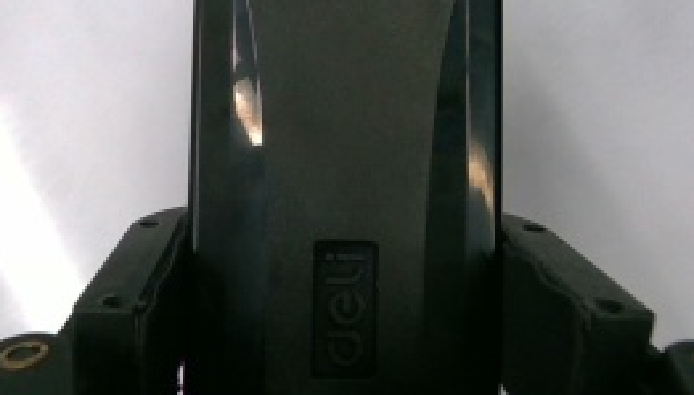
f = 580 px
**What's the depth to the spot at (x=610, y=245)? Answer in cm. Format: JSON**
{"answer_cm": 17.6}

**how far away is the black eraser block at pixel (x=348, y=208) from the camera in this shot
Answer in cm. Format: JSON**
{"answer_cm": 7.9}

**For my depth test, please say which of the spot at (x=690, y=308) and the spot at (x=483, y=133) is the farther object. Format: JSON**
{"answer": "spot at (x=690, y=308)"}

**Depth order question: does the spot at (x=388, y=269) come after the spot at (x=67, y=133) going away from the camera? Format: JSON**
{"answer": false}

